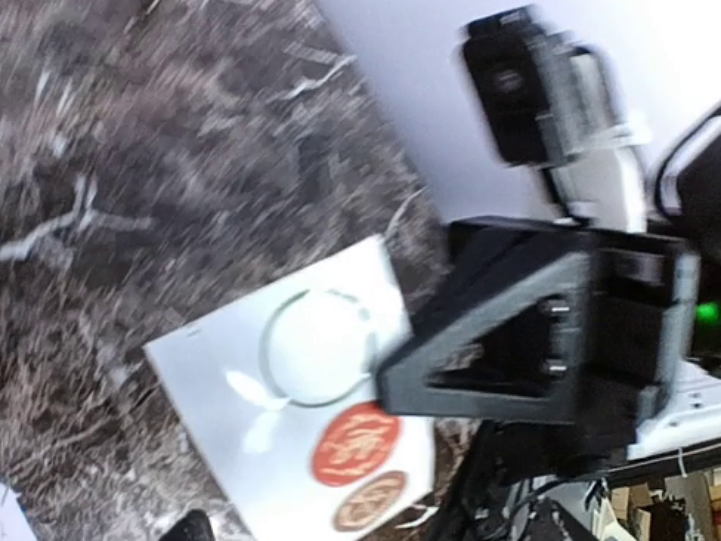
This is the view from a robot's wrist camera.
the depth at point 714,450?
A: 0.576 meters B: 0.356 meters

A

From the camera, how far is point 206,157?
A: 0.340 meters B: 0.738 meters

A

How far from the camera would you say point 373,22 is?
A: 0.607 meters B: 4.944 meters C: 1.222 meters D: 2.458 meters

A

